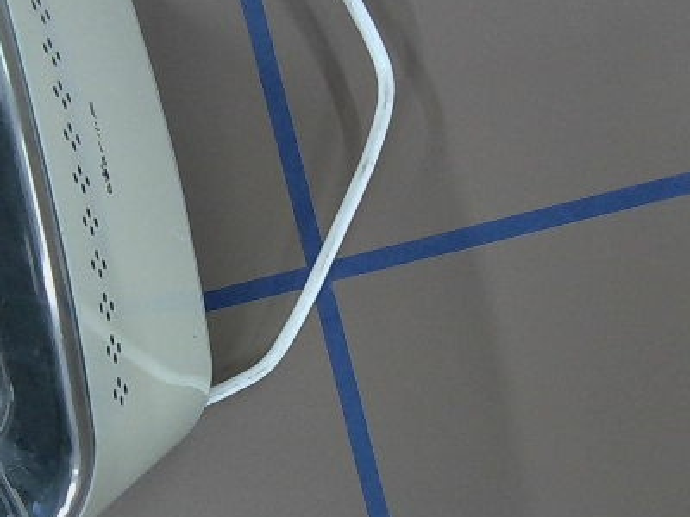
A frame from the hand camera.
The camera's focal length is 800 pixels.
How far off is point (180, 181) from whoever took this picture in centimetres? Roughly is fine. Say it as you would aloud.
thirty-seven centimetres
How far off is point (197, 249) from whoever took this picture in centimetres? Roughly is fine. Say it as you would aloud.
thirty-nine centimetres
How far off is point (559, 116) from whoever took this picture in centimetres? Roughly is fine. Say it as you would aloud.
thirty-eight centimetres
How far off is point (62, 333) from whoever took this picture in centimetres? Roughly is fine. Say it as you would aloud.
twenty-one centimetres
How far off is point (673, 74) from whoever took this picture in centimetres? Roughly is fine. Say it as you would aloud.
thirty-eight centimetres
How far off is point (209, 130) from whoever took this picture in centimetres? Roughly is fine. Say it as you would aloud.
thirty-nine centimetres
